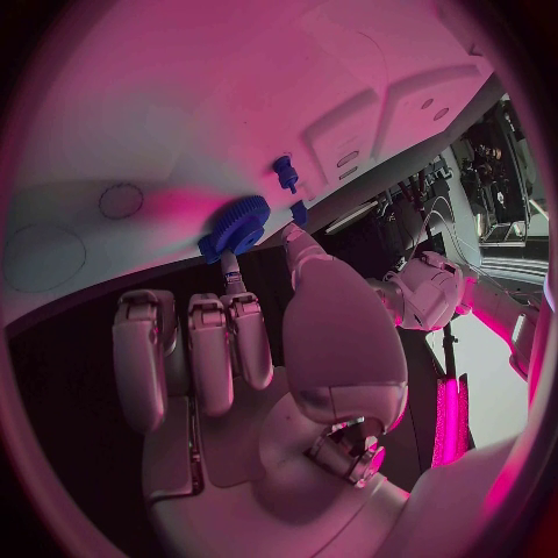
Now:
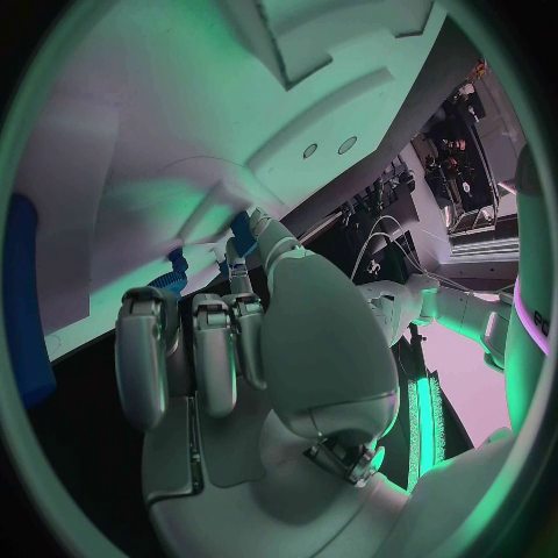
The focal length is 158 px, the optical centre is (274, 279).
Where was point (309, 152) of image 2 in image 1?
[423, 106]
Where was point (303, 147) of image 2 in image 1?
[425, 98]
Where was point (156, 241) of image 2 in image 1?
[294, 119]
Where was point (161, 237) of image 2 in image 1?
[301, 117]
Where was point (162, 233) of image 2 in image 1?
[306, 111]
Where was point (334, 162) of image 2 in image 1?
[423, 127]
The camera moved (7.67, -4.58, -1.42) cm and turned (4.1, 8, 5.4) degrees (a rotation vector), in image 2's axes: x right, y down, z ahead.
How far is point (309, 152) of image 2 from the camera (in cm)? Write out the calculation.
Same point in image 1: (423, 106)
Lens distortion: too large to triangulate
Estimated depth ≈ 10.2 cm
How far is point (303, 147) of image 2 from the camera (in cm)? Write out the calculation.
Same point in image 1: (425, 98)
Lens distortion: too large to triangulate
Estimated depth ≈ 9.1 cm
